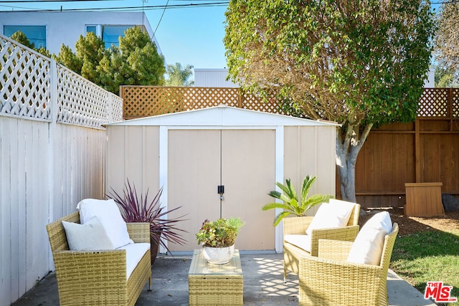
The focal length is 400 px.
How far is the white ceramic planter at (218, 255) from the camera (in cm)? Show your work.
Endpoints: (203, 255), (234, 253)
Real size ~ 27.9 cm
Apparent size = sqrt((234 - 203)**2 + (255 - 253)**2) = 31 px
Depth = focal length * real size / apparent size = 400 * 27.9 / 31 = 360.0 cm
